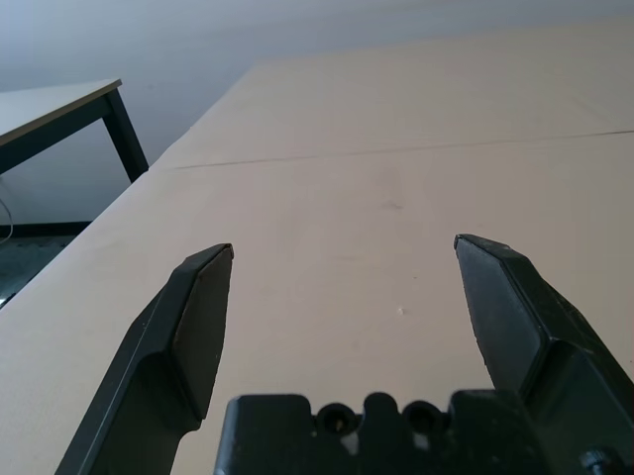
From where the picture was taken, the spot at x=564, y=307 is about 79mm away.
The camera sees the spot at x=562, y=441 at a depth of 72mm.
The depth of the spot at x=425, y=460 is 52mm.
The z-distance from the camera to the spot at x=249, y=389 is 181mm.
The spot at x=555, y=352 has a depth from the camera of 73mm.
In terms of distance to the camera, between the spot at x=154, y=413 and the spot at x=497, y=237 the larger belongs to the spot at x=497, y=237.
